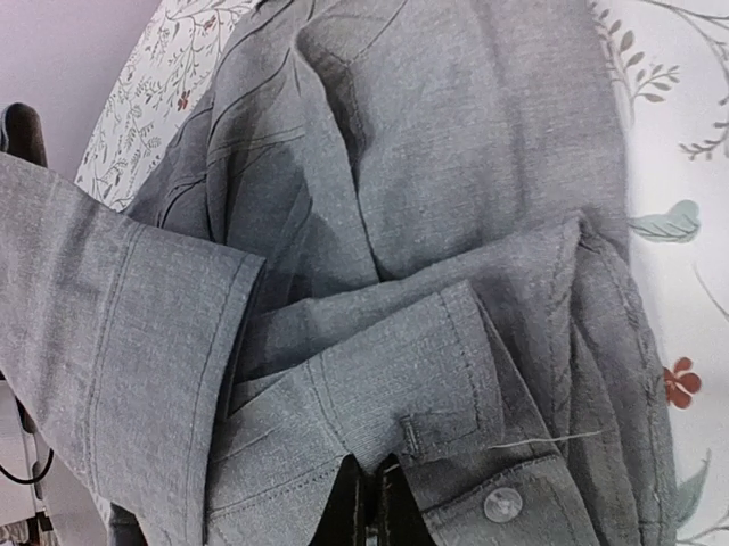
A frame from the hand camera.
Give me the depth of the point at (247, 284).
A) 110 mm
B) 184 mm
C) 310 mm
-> A
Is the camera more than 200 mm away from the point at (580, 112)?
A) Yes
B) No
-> B
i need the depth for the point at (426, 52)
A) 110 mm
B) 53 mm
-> A
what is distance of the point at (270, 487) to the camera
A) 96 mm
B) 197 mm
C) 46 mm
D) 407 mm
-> A
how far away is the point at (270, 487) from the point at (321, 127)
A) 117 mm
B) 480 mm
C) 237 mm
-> A
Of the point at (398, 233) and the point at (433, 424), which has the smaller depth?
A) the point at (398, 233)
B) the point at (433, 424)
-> B
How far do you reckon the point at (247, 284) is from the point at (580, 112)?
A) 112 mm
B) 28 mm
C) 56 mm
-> A
